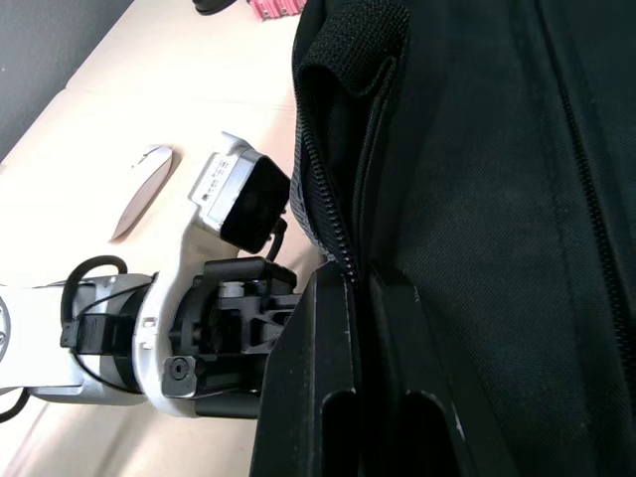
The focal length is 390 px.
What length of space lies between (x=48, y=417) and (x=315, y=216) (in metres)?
0.307

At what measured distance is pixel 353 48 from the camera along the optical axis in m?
0.087

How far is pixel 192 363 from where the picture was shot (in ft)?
0.417

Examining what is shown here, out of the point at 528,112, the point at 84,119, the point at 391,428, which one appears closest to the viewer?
the point at 391,428

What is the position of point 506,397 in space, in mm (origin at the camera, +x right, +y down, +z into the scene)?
(42, 36, 86)

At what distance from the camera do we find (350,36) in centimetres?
8.8

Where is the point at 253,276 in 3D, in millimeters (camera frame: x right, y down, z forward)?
(-24, 15, 151)

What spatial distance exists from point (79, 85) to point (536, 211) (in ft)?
2.147

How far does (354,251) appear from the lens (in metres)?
0.084

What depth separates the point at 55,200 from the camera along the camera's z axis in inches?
17.15

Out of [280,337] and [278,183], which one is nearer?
[280,337]

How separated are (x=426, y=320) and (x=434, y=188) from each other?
0.056m

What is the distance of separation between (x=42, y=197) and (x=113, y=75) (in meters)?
0.204

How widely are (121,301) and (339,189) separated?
13.2 centimetres

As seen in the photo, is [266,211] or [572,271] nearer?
[572,271]

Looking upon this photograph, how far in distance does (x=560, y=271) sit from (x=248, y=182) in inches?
4.52

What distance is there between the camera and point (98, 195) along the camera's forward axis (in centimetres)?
40.0

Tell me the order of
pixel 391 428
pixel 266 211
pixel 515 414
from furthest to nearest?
pixel 266 211 > pixel 515 414 > pixel 391 428

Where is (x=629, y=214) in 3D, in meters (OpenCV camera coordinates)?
(0.083, -0.006, 0.101)

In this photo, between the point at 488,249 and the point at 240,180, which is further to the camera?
the point at 240,180

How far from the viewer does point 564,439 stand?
0.083 m

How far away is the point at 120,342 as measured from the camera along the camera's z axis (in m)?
0.163

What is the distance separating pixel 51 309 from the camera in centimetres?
18.0
